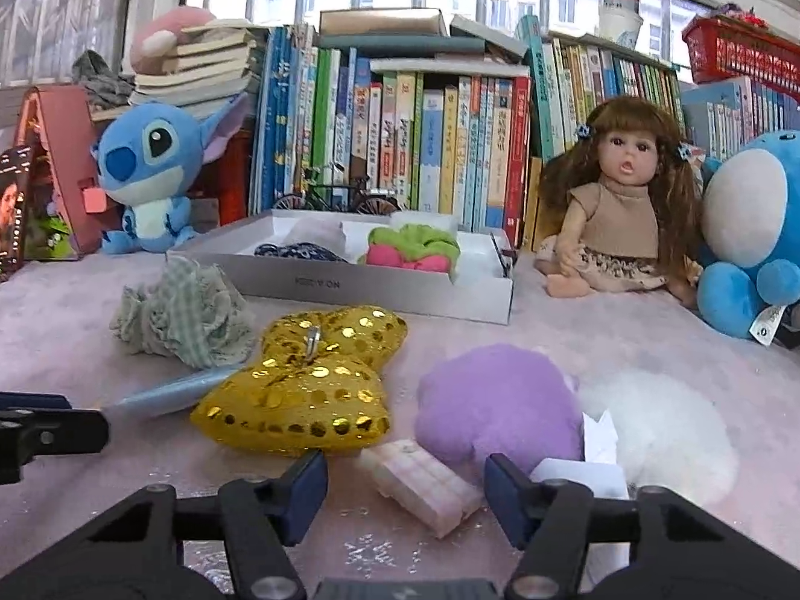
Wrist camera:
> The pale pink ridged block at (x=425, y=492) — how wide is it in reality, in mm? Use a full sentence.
The pale pink ridged block at (x=425, y=492) is roughly 22 millimeters across.
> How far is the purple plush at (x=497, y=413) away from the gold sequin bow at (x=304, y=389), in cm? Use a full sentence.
Measured in 3D, the distance from the purple plush at (x=497, y=413) to the gold sequin bow at (x=304, y=389) is 7.9 centimeters.
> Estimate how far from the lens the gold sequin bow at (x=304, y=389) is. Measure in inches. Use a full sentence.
The gold sequin bow at (x=304, y=389) lies at roughly 6.6 inches from the camera.
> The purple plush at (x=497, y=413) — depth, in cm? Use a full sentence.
The depth of the purple plush at (x=497, y=413) is 18.3 centimeters.
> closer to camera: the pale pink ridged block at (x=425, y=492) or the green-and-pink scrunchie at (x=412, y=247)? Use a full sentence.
Of the pale pink ridged block at (x=425, y=492) and the green-and-pink scrunchie at (x=412, y=247), the one in front from the camera's view is the pale pink ridged block.
